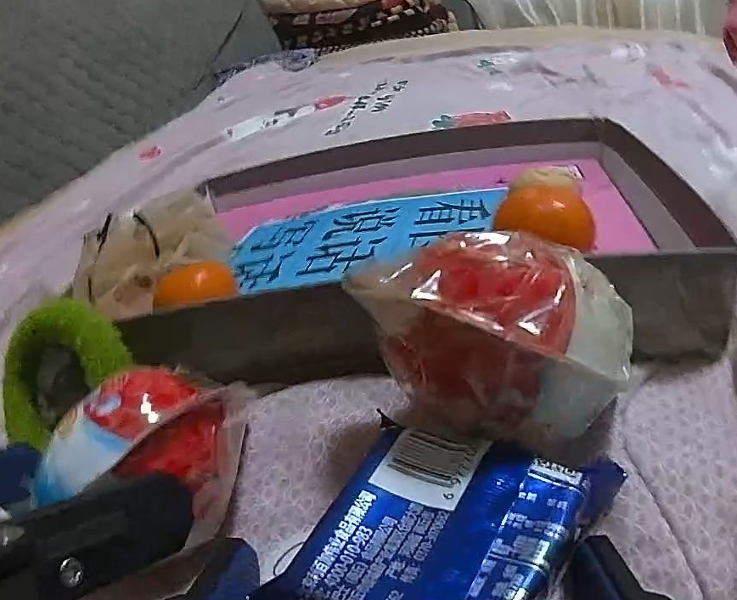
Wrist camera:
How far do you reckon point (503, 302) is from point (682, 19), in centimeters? 301.3 cm
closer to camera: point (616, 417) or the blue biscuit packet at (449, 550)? The blue biscuit packet at (449, 550)
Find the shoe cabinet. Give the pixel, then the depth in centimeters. Not in view
